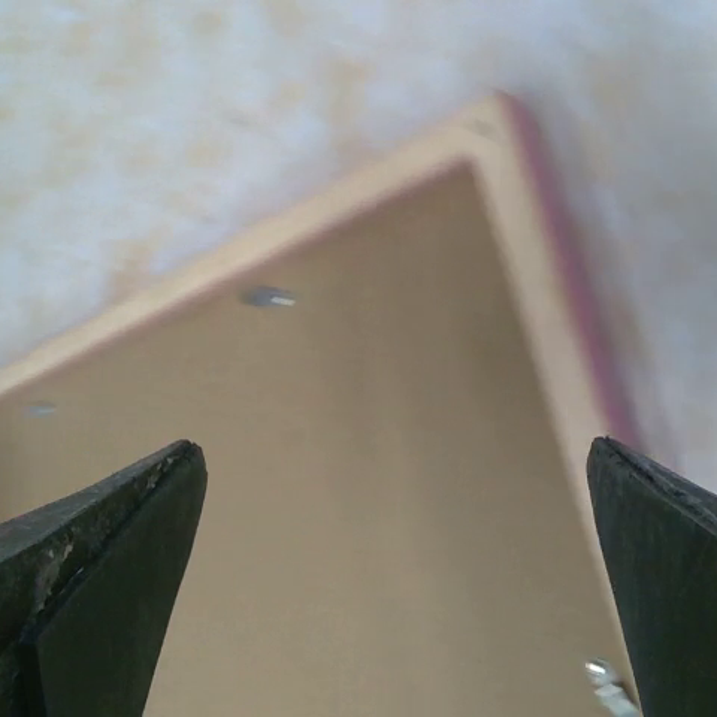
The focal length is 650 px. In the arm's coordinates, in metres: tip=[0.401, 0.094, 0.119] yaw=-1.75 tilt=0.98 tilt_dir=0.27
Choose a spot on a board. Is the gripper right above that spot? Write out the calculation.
Board: at (366, 351)
Where the gripper would land: (544, 415)
Error right in the picture ≈ -0.076 m
Error up in the picture ≈ 0.022 m
Picture right, in the arm's axes = (cos(yaw), sin(yaw)) = (cos(-1.75), sin(-1.75)) = (-0.178, -0.984)
Picture up, in the arm's axes = (-sin(yaw), cos(yaw)) = (0.984, -0.178)
Move = error right × picture right + error up × picture up = -0.076 × (-0.178, -0.984) + 0.022 × (0.984, -0.178) = (0.035, 0.071) m
Goal = tip + move = (0.401, 0.094) + (0.035, 0.071) = (0.436, 0.165) m
Length of the move = √(0.035² + 0.071²) = 0.079 m
Lined up (within 0.02 m)? 0.079 ≥ 0.02, so no
